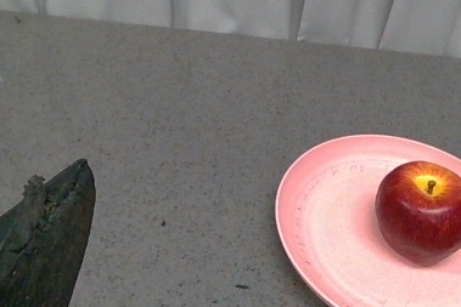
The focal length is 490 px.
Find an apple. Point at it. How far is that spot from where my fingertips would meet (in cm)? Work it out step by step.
Where the fingertips would meet: at (296, 178), depth ≈ 10.2 cm
Apple: at (425, 204), depth ≈ 38.6 cm
Forward = object depth - fingertip depth = 38.6 - 10.2 = 28.4 cm
Right of the fingertips ≈ 13.1 cm
Down from the fingertips ≈ 7.3 cm
Total distance = √(forward² + right² + down²) = √(28.4² + 13.1² + 7.3²) = 32.1 cm
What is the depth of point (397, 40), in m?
0.739
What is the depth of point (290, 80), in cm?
66.2
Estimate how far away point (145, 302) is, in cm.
38.0
